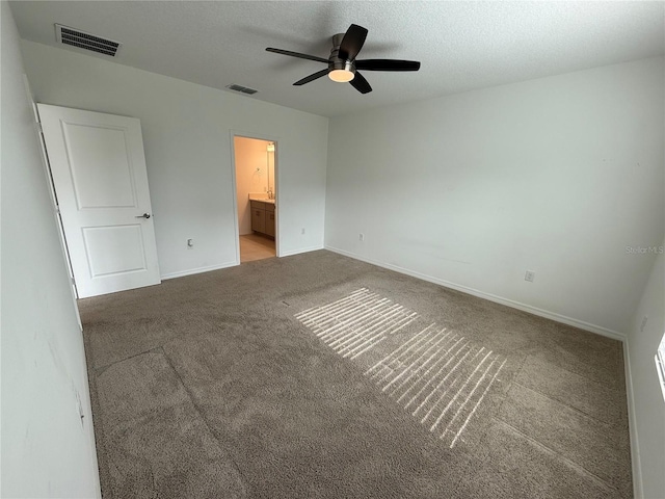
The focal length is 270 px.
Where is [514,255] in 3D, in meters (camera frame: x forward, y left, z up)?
(3.02, -2.05, -0.06)

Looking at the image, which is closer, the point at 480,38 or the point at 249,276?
the point at 480,38

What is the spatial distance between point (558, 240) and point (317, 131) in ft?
12.3

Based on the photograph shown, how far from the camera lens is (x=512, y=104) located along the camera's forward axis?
9.23ft

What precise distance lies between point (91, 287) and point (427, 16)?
4.00 meters

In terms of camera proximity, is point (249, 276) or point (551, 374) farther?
point (249, 276)

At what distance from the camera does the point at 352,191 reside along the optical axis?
4.60 meters

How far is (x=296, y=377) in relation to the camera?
1.91 meters

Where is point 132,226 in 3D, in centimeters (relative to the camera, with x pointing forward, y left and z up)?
(309, 230, 27)

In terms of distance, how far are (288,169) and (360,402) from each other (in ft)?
12.1

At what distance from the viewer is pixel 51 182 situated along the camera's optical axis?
253cm

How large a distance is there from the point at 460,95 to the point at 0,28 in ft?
12.0

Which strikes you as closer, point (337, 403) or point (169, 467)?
point (169, 467)

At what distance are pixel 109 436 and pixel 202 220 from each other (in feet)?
9.07

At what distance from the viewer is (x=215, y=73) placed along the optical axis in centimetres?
290

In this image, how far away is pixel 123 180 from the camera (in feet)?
9.60

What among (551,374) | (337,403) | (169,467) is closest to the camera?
(169,467)

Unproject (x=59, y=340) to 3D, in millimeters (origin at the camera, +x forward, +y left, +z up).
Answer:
(1117, 1134, -378)

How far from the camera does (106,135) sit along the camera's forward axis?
2.76 metres

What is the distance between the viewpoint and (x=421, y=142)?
3613mm

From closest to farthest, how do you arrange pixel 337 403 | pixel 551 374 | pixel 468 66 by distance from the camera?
pixel 337 403
pixel 551 374
pixel 468 66

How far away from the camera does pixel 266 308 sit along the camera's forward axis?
113 inches

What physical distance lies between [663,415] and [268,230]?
5.46 metres
